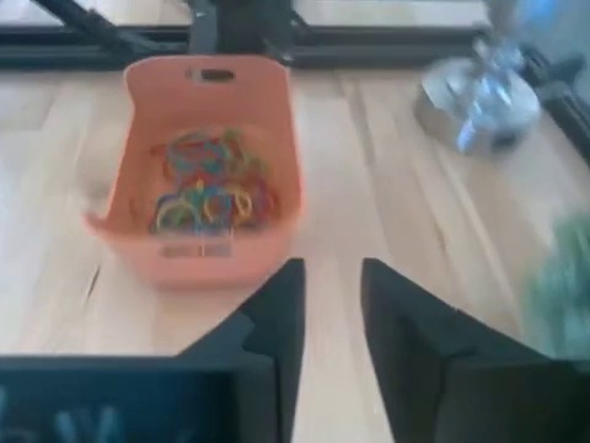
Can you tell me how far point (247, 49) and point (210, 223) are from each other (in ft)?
0.784

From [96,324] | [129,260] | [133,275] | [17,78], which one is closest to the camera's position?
[129,260]

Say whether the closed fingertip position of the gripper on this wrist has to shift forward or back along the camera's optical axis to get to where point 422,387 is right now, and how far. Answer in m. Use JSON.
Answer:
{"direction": "back", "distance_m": 0.040}

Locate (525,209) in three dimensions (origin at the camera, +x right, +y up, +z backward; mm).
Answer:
(220, 11, -381)

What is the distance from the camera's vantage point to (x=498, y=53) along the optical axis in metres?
0.387

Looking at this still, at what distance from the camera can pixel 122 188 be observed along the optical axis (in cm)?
30.8

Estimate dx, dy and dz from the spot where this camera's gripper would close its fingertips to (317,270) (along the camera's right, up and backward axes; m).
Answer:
(0.008, -0.021, -0.218)

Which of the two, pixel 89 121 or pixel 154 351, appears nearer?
pixel 154 351

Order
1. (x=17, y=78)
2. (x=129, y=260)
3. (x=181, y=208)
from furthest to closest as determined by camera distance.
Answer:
(x=17, y=78) > (x=181, y=208) > (x=129, y=260)

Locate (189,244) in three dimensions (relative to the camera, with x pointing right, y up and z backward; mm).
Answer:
(-65, -14, -251)

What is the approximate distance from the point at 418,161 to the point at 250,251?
0.228m

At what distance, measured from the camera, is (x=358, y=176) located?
39.7 centimetres

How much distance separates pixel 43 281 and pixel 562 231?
0.366 metres

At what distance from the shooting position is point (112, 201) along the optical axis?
0.286 m

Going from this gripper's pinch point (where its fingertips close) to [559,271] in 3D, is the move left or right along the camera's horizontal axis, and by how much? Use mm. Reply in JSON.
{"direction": "right", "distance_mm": 138}

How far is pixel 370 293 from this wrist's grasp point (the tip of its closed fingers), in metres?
0.016

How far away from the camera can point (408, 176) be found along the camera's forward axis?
0.401 meters

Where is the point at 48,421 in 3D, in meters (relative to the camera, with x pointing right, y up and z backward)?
(-0.022, -0.018, -0.036)

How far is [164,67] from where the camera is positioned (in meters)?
0.363

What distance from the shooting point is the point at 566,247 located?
0.778 feet

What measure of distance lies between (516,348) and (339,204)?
31.0cm

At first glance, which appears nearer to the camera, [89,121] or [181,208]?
[181,208]

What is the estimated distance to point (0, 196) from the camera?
1.168 ft

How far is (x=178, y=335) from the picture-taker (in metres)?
0.287

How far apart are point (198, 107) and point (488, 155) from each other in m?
0.305

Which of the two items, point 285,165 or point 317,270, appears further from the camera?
point 285,165

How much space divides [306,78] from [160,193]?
246mm
